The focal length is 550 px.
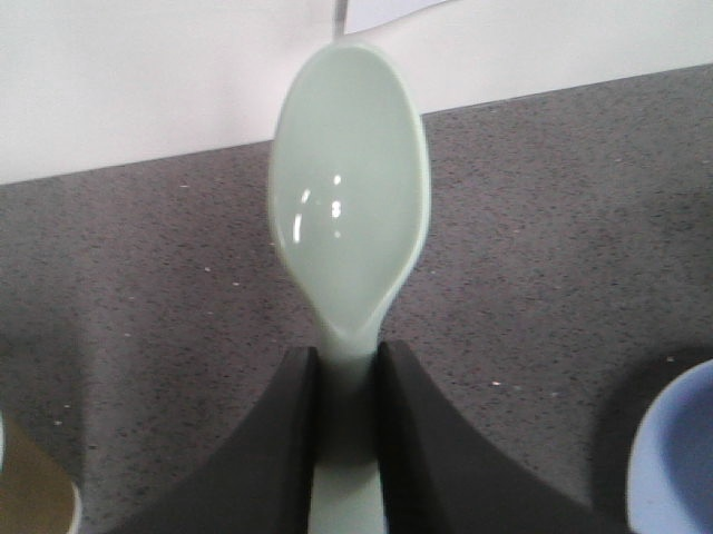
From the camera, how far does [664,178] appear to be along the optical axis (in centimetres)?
46.8

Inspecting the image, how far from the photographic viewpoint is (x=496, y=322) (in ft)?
1.266

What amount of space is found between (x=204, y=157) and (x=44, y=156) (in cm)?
11.9

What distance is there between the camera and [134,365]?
0.358m

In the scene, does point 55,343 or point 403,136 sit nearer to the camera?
point 403,136

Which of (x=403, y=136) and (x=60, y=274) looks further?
(x=60, y=274)

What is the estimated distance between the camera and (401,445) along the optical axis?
0.279ft

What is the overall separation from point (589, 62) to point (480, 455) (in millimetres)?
514

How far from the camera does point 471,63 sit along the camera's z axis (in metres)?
0.467

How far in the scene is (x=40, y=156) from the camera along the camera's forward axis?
42.4 centimetres

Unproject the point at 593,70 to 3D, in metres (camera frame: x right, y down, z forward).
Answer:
(0.231, -0.163, 0.514)

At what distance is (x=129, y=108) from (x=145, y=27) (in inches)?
2.78

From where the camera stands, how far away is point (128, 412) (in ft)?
1.120

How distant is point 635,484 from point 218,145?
1.243ft

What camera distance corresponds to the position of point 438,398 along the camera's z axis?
0.093 m

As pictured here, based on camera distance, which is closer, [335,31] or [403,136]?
[403,136]

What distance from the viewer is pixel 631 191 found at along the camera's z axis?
1.501 feet

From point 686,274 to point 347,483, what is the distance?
0.396 m

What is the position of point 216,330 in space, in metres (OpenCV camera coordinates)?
(-0.087, 0.058, 0.374)

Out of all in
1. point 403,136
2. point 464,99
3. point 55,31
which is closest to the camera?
point 403,136

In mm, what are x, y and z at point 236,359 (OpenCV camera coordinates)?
(-71, 76, 363)

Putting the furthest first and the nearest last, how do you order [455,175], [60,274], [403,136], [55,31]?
[455,175] → [60,274] → [55,31] → [403,136]
